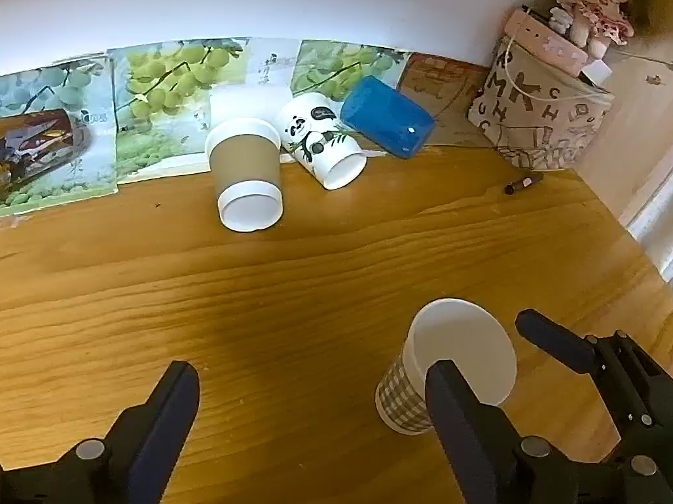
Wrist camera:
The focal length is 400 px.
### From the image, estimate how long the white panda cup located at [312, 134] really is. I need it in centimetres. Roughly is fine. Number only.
10

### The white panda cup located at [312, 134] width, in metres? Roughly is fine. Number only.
0.05

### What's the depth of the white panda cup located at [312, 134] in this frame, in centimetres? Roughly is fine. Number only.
37

